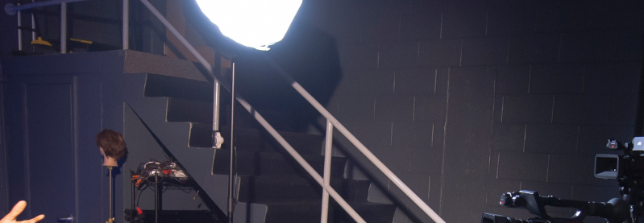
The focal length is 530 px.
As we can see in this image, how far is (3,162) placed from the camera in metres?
4.07

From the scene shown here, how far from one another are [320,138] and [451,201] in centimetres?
116

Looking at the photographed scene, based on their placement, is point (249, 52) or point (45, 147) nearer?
point (249, 52)

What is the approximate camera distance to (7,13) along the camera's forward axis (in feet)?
13.4

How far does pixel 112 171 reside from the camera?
349 cm

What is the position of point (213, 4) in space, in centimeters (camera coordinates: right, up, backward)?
(-51, 50, -250)

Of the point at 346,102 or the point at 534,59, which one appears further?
the point at 346,102

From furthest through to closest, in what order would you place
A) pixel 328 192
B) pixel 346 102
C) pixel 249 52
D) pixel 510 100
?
pixel 346 102 > pixel 510 100 > pixel 328 192 > pixel 249 52

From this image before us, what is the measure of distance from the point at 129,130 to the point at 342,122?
1600 mm

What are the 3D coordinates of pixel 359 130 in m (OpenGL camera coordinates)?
(0.28, -0.15, -4.10)

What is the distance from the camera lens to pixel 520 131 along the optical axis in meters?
3.40

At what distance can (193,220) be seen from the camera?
3578mm

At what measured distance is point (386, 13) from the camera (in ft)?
13.1

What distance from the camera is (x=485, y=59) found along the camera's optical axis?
356 cm

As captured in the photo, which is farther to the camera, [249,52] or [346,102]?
[346,102]

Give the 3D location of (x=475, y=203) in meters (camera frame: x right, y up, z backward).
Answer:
(1.02, -0.61, -3.54)

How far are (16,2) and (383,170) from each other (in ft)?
10.7

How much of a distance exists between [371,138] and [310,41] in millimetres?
987

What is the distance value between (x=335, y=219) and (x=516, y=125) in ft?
4.50

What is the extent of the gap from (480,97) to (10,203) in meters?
3.61

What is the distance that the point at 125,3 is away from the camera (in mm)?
3475

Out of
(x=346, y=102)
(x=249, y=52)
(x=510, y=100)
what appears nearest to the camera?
(x=249, y=52)

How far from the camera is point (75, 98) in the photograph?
3.71 meters
